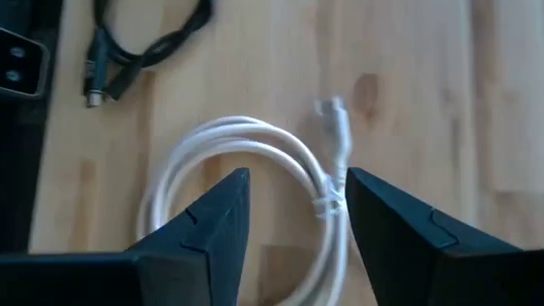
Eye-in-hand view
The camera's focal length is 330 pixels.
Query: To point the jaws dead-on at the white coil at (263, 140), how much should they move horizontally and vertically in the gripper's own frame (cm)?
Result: left 1.6 / down 3.5
